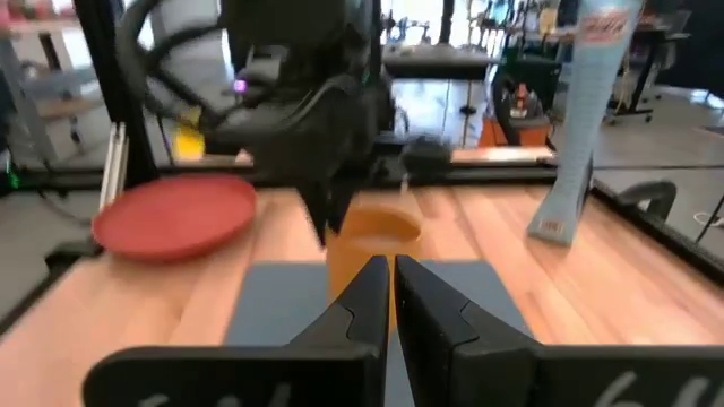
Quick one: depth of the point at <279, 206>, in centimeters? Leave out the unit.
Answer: 53.8
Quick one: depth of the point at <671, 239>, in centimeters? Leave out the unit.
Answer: 46.1
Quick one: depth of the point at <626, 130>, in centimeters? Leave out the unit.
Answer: 362.8
